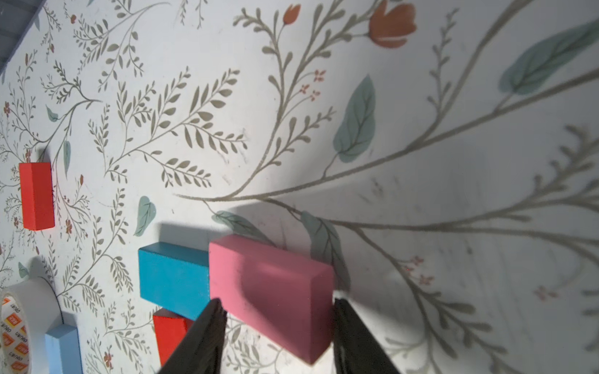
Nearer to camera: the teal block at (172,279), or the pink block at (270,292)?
pink block
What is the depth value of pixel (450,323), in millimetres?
92
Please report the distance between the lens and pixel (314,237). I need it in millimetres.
110
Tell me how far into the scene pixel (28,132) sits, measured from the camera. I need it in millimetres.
234
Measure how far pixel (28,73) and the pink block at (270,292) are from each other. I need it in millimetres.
333
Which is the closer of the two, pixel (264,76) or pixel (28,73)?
pixel (264,76)
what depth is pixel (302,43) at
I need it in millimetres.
103
